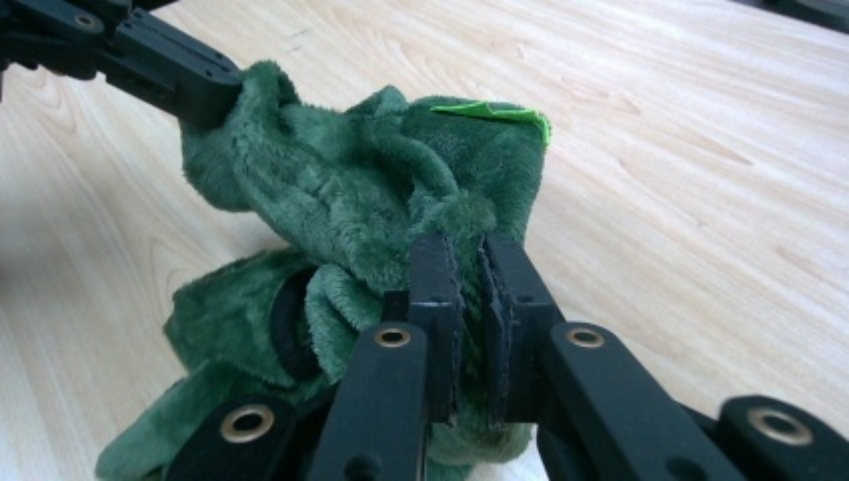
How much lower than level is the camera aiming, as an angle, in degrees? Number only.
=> 53
